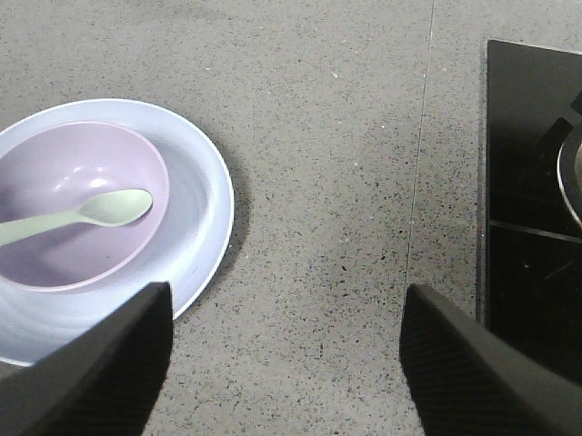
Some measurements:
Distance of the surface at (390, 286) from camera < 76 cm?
yes
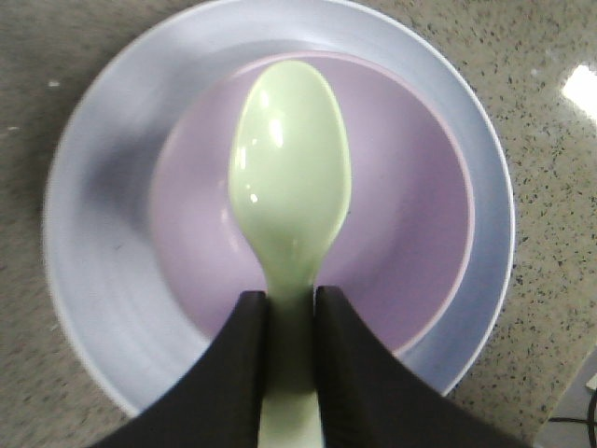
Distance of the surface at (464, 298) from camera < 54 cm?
yes
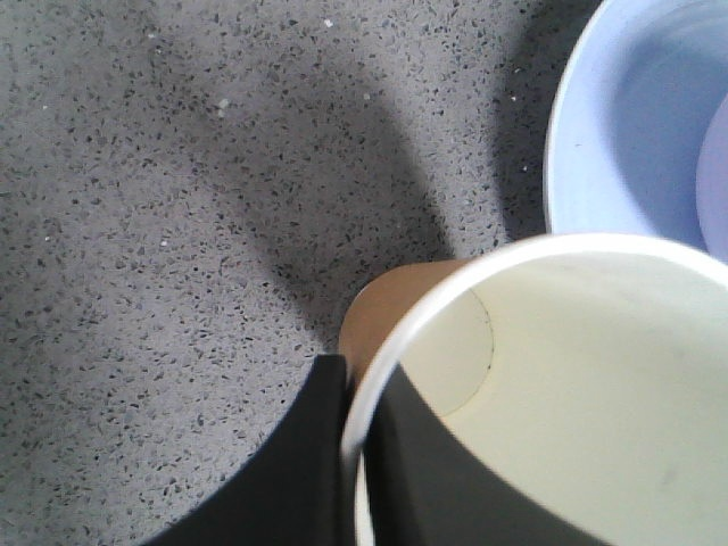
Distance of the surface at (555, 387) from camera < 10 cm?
no
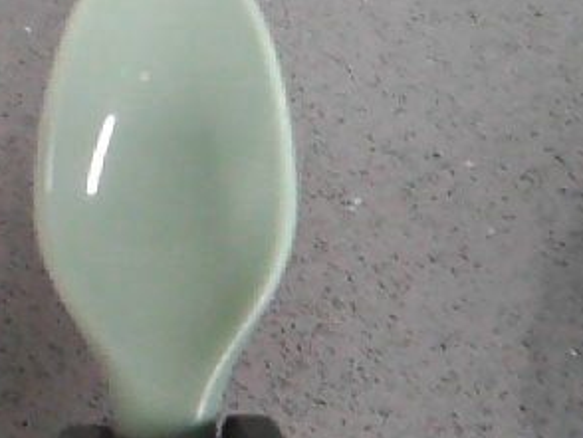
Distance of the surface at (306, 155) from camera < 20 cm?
no
